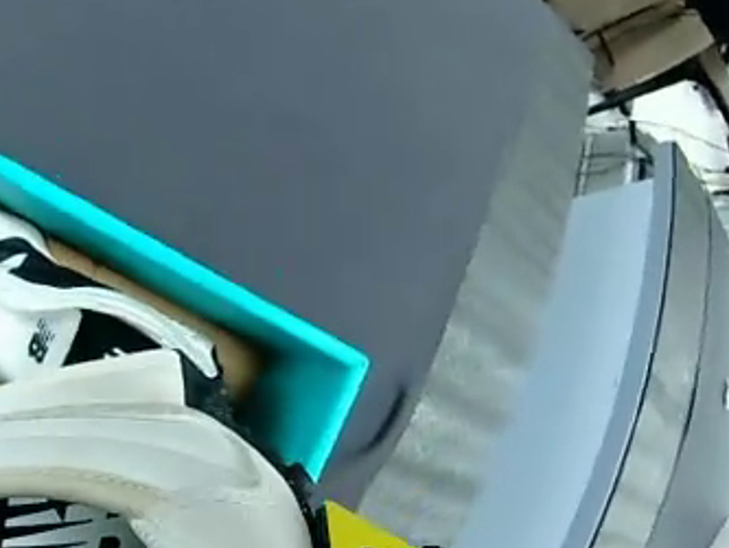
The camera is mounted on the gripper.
- Need depth of the point at (272, 310) from the camera. No need to be exact. Say it as you would aloud.
- Twenty-one centimetres.
- At what distance from the camera does the point at (587, 14) appear? No need to be exact. Say it as you would aloud.
- One hundred thirty-five centimetres.
- How far into the scene is the point at (550, 150), counting from the camera? No need to be exact. Say it as you would aloud.
- Fifty-four centimetres.
- Of the point at (423, 478) and the point at (469, 88), which sits deeper in the scene?
- The point at (469, 88).
- Please compute the straight-line distance between the point at (587, 14) and the point at (449, 459). No need to be exact. Say it as you would aloud.
- One hundred sixty-four centimetres.
